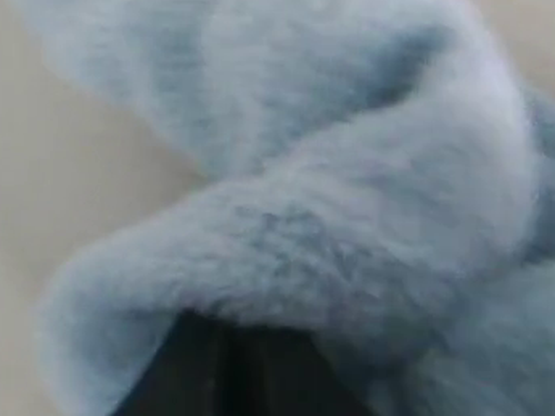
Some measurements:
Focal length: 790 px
> Can you tell if pixel (502, 2) is closer to the camera than pixel (242, 352)? (yes/no)
no
> Between pixel (5, 413) and pixel (234, 330), which is further from where the shot was taken?
pixel (5, 413)
> Tell me how far it is between pixel (55, 203) and pixel (242, 352). Give it in centimeters. Number only.
12.6
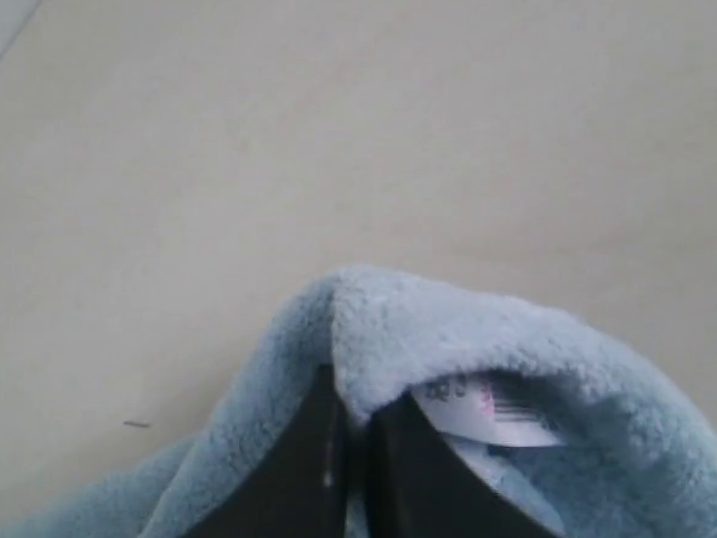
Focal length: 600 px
> Can you tell if pixel (23, 441) is closer to the camera than pixel (437, 221)? (yes/no)
no
> Tell me how far it is between pixel (63, 397) and pixel (143, 322). Give it in centimeters. Number only.
6.5
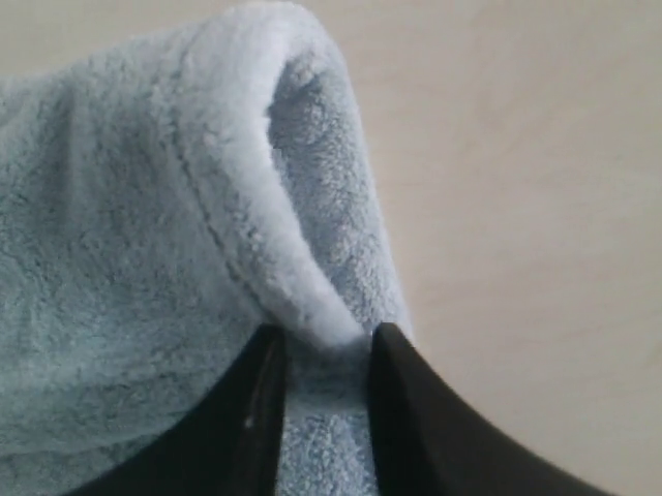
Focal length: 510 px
> Can you tell if pixel (415, 398) is closer to the camera than pixel (522, 20)? (yes/no)
yes
> Tell me how far it is between pixel (415, 398) and pixel (27, 187). Give it in centimeters. Number only.
11.9
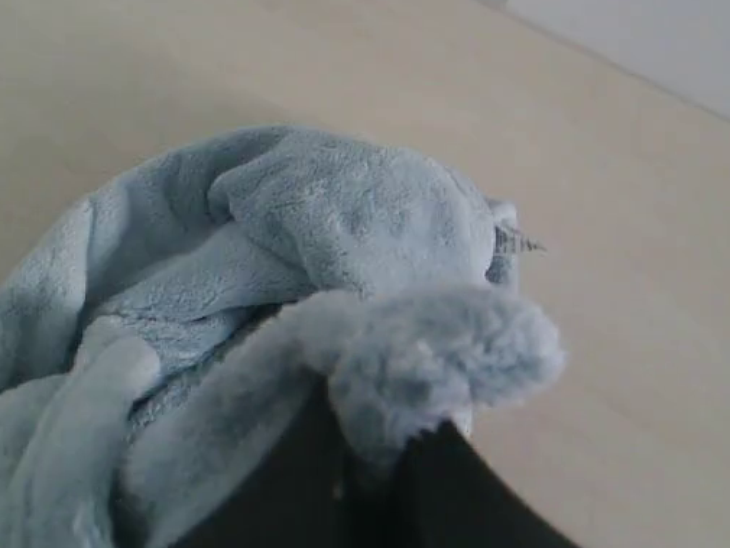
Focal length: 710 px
> Can you tell if pixel (123, 70) is closer to the camera than pixel (560, 388)? (yes/no)
no
> Tell me how far it is between pixel (123, 70) and pixel (602, 542). Give it in centimeters. Number only.
35.6
